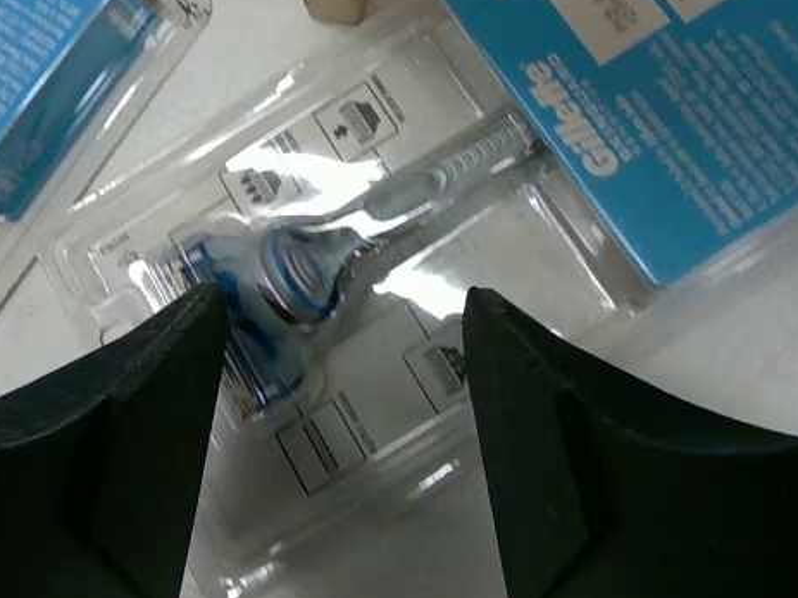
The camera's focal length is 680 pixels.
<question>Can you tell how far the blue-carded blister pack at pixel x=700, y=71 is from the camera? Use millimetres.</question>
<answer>137 millimetres</answer>
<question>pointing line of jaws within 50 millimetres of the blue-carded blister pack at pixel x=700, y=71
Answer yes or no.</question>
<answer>no</answer>
